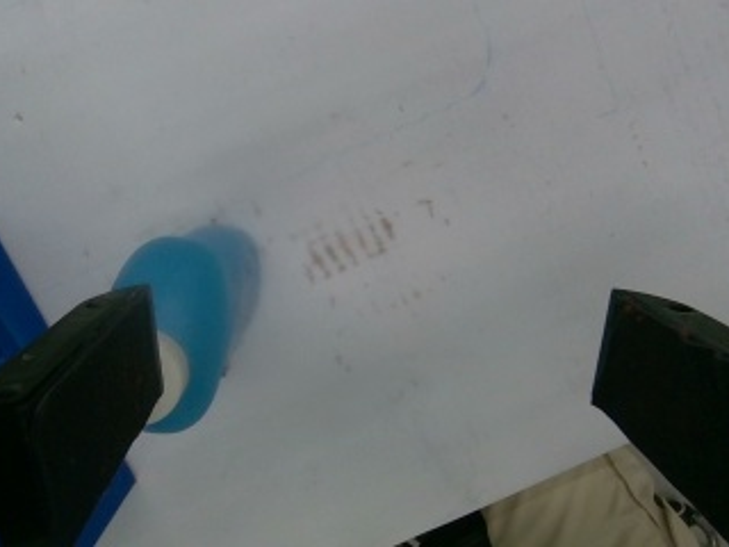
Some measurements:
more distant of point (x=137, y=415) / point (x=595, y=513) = point (x=595, y=513)
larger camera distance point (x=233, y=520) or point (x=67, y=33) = point (x=233, y=520)
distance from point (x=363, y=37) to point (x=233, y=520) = 0.37 m
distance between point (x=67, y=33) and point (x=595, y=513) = 0.54 m
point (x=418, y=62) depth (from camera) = 0.34 m
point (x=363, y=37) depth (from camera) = 0.33 m
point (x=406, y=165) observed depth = 0.35 m
